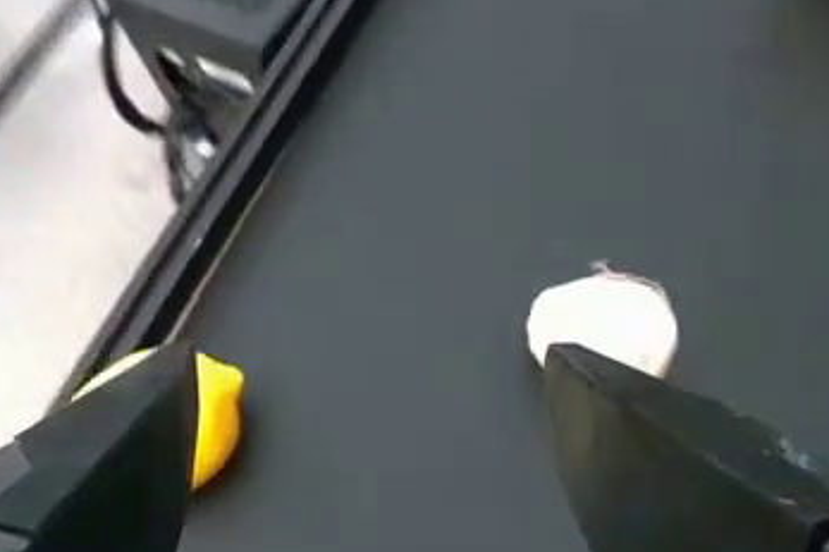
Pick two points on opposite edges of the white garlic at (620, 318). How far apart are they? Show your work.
Physical size ≈ 4.7 cm
Opposite edges: (531, 308), (678, 326)
Size in pixels = sqrt((678 - 531)^2 + (326 - 308)^2) = 148 px
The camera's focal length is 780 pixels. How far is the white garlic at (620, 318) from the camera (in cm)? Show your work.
Depth = focal length * physical size / size in pixels = 780 * 4.7 / 148 = 24.8 cm
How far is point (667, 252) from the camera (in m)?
0.300
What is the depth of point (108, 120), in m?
1.572
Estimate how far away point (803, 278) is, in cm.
28.4
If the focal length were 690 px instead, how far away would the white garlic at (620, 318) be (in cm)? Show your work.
Depth = focal length * physical size / size in pixels = 690 * 4.7 / 148 = 21.9 cm
